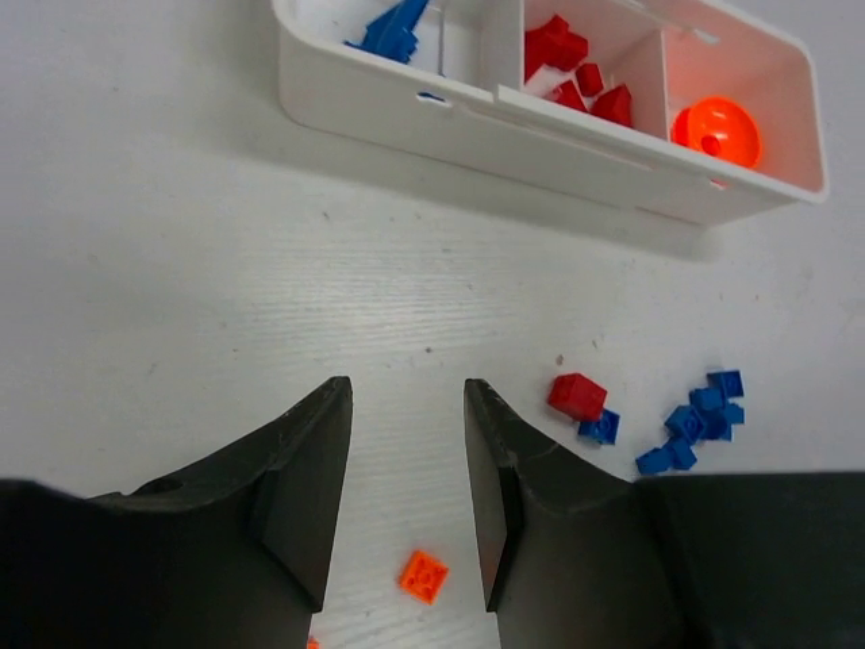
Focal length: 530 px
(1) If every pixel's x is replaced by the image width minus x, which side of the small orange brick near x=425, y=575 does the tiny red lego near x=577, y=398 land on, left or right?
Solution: Left
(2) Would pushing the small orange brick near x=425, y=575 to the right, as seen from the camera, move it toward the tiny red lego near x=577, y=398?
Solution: Yes
